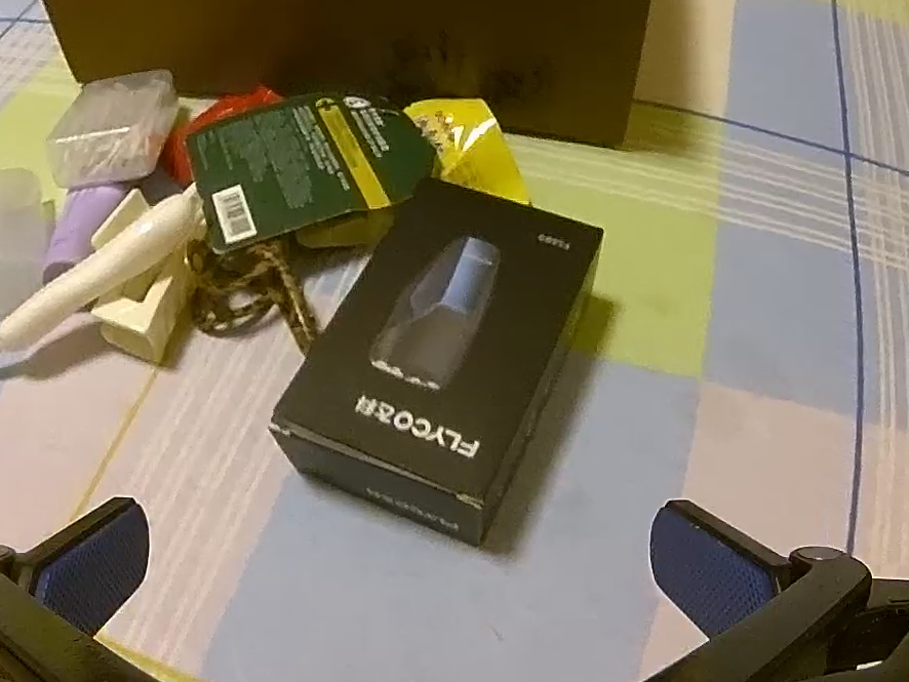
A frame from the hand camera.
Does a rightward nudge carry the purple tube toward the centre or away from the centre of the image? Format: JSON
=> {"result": "toward the centre"}
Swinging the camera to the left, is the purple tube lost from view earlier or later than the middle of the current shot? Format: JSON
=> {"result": "later"}
